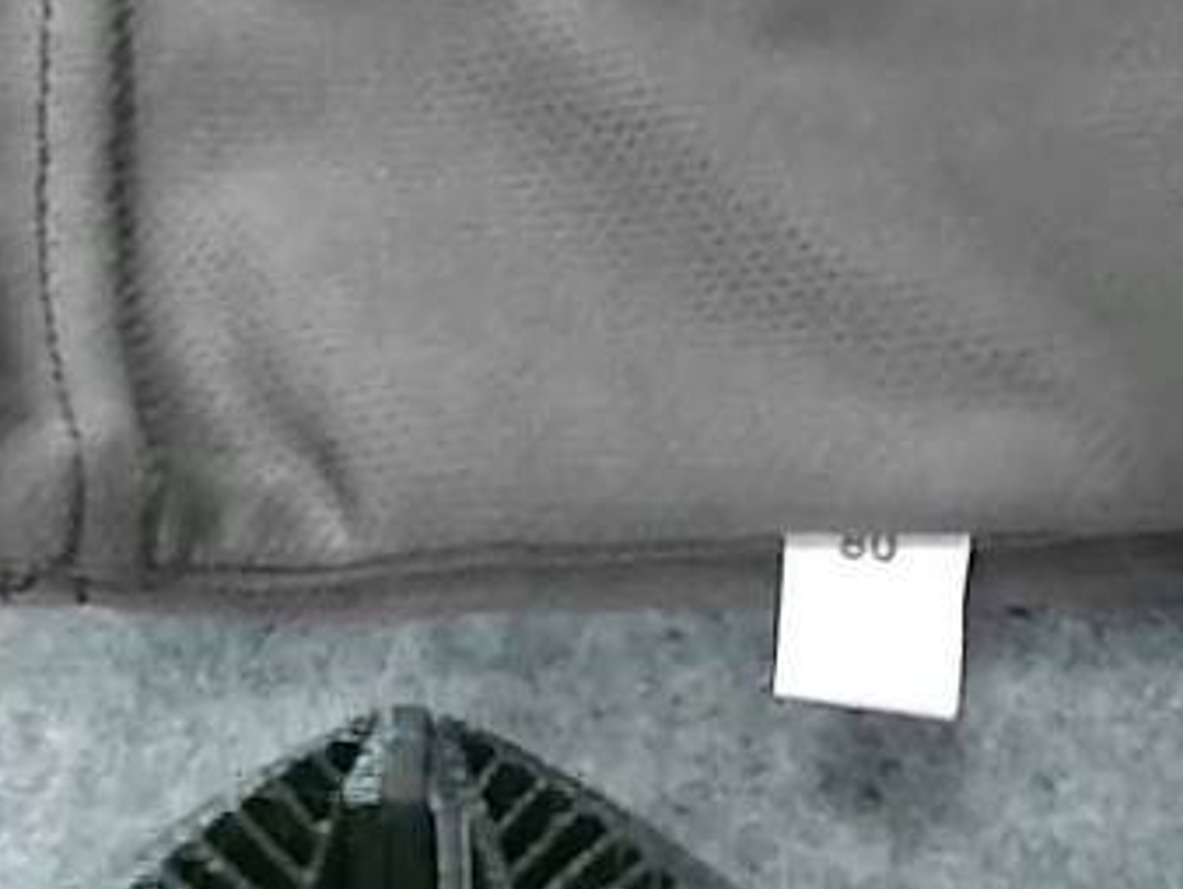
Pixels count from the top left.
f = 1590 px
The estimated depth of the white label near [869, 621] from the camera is 12.4 centimeters.
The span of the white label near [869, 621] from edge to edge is 1.4 centimeters.
